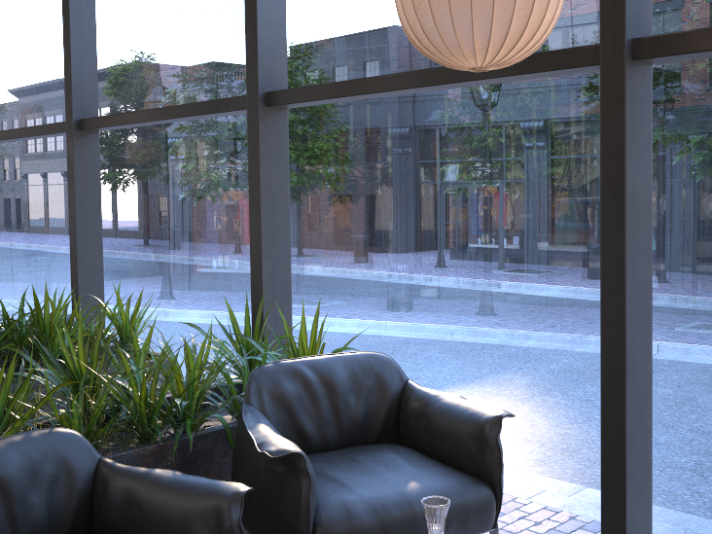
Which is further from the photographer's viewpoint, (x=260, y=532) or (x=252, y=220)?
(x=252, y=220)

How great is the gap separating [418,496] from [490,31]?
170 cm

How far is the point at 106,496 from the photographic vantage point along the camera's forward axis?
2.89 m

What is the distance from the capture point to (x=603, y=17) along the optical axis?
3023 millimetres

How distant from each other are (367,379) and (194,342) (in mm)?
1118

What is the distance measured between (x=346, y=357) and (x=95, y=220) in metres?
3.06

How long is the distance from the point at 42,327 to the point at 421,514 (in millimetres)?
2635

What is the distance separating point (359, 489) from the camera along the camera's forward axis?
310 centimetres

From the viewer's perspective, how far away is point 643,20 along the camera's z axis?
3.05 meters

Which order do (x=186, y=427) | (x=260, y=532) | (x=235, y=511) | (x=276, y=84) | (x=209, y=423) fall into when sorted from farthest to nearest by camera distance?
(x=276, y=84)
(x=209, y=423)
(x=186, y=427)
(x=260, y=532)
(x=235, y=511)

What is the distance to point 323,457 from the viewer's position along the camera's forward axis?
3487 millimetres

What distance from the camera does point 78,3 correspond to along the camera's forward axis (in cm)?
589

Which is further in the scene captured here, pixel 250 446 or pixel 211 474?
pixel 211 474

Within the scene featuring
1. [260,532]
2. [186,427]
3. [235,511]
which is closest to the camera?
[235,511]

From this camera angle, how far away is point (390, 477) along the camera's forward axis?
3.22 meters

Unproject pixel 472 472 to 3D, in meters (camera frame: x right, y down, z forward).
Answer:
(0.44, 0.78, 3.33)

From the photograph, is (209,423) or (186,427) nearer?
(186,427)

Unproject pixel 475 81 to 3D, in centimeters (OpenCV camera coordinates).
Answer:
(49, -77, 352)

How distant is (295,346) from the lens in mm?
4024

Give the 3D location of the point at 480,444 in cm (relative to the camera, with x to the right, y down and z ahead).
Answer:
(47, 67, 328)

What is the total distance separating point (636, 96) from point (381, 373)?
1.55 meters

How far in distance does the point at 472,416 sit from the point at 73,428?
1.50m

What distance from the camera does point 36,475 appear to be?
2.81 meters
